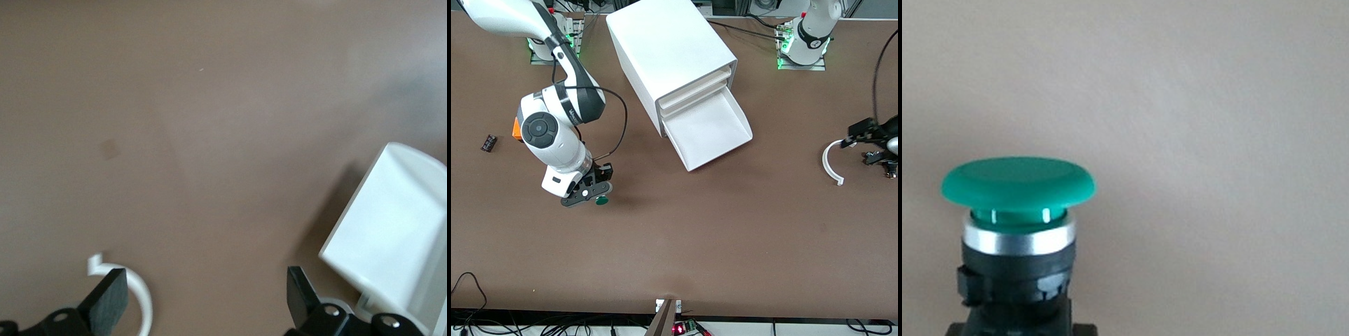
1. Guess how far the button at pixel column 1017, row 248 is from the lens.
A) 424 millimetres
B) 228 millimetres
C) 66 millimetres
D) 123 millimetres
D)
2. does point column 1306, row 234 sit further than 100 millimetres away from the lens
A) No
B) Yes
B)
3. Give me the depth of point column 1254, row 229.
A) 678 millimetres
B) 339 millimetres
B)
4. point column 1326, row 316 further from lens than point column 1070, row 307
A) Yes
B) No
A)
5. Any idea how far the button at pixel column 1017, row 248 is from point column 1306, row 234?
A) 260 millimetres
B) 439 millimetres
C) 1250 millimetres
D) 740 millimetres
A)
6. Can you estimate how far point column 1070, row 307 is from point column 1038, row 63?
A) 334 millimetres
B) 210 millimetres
B)
